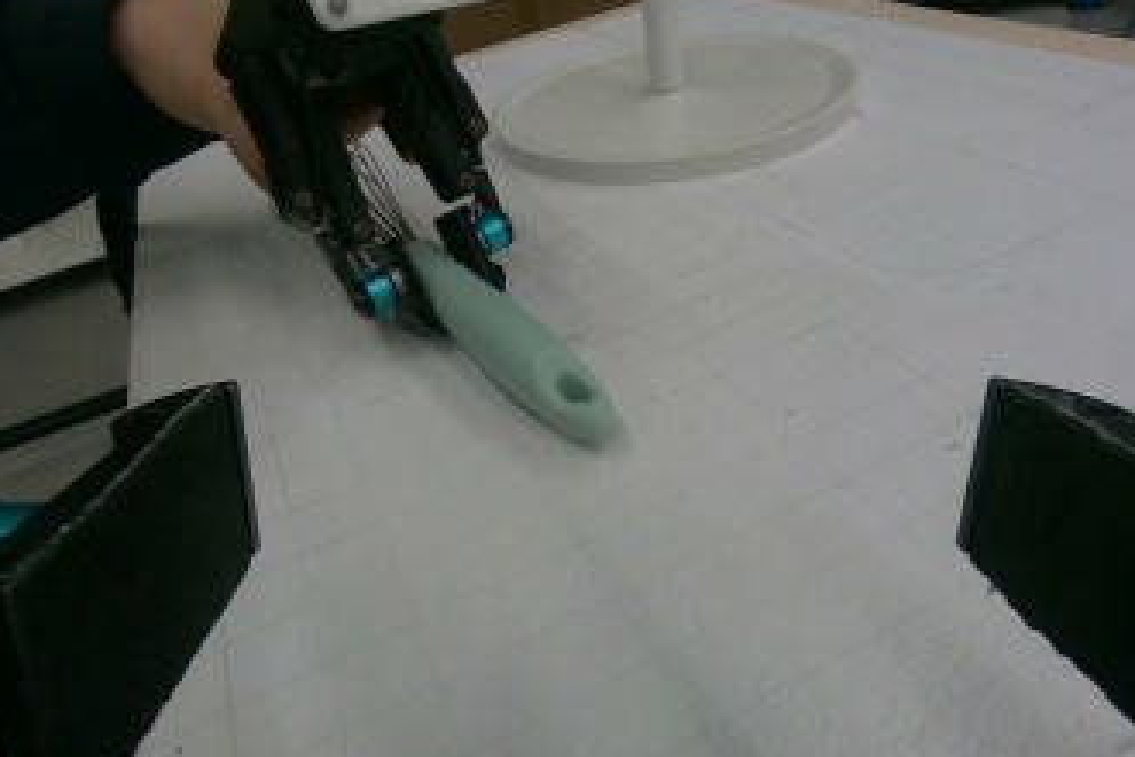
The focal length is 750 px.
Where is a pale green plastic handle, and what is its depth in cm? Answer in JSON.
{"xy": [517, 352], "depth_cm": 23.7}
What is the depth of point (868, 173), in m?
0.333
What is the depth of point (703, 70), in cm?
45.4
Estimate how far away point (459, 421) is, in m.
0.249
